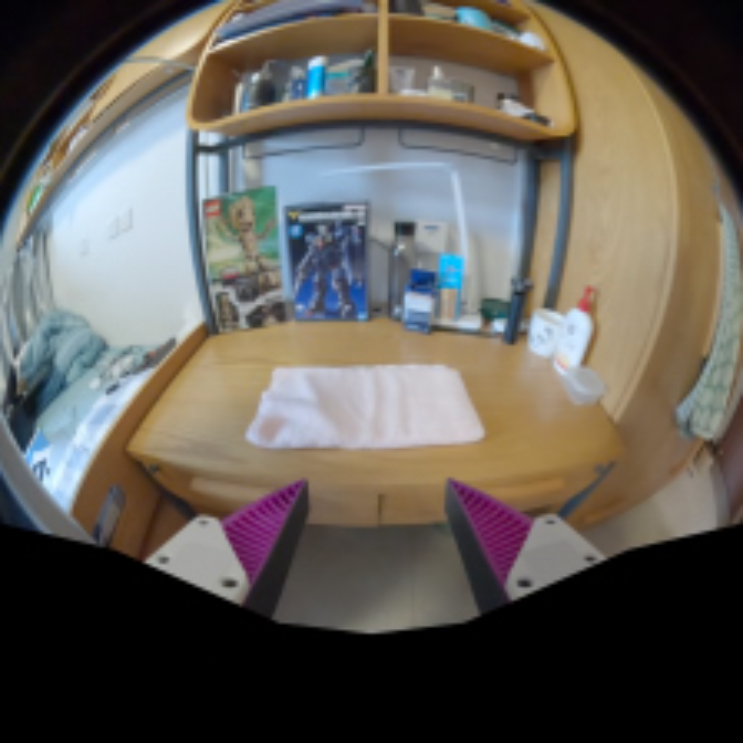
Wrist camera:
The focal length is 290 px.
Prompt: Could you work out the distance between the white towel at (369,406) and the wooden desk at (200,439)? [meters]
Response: Roughly 0.288 meters in a straight line.

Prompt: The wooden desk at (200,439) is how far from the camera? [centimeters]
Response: Close to 40.5 centimeters.

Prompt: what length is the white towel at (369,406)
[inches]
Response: About 13.9 inches.

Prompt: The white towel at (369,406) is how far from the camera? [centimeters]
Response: 46.4 centimeters, roughly.

